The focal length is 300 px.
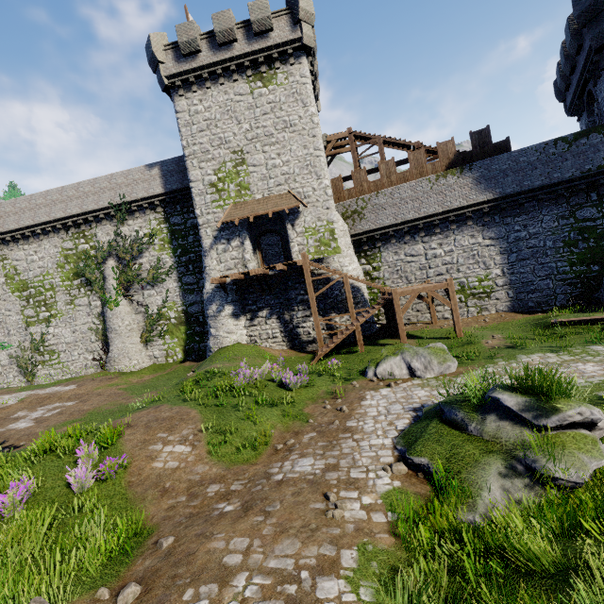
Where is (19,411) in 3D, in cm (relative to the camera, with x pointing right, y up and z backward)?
(-1711, -666, -1828)

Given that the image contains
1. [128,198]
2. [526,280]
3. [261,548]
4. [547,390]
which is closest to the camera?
[261,548]

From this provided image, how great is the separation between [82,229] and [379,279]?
25.1 meters

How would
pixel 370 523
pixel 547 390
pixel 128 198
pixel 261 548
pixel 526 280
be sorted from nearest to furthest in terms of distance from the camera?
1. pixel 261 548
2. pixel 370 523
3. pixel 547 390
4. pixel 526 280
5. pixel 128 198

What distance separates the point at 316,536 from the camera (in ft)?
16.2

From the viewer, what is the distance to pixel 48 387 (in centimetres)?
2272

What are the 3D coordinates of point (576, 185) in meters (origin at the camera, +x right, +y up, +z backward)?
(16.26, 6.91, -17.91)

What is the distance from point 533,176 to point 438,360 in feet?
47.7

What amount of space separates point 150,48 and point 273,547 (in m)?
28.2

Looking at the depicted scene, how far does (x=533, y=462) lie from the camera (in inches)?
216

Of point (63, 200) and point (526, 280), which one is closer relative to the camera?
point (526, 280)

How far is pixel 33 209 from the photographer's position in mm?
25672

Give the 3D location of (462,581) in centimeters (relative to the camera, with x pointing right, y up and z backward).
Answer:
(217, -377, -407)

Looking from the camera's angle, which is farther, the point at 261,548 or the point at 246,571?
the point at 261,548

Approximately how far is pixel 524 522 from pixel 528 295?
19233 mm

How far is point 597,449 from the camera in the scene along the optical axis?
5.48 m

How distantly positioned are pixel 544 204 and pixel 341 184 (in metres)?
13.1

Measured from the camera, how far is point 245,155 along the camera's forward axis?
21.1m

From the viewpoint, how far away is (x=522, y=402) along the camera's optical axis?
6.26 m

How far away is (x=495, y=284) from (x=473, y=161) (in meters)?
8.29

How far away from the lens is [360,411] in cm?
1025

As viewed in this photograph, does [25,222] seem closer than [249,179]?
No

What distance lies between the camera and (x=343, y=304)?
20.5m
